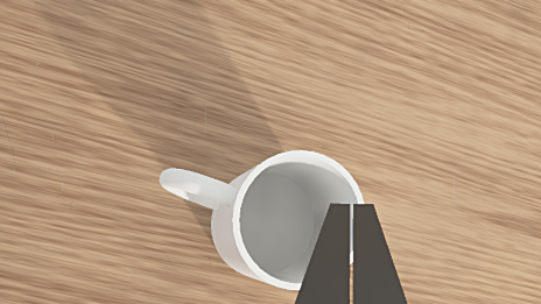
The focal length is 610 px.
what sideways move puts the gripper in line with the point at 136,103?
Answer:
About 132 millimetres left.
Looking at this frame, how far are the fingertips from the mug?
Answer:
Around 235 millimetres, I'd say.
Given the gripper's current pointing direction, how far ahead of the fingertips is the point at 136,103?
Answer:
Around 218 millimetres forward.
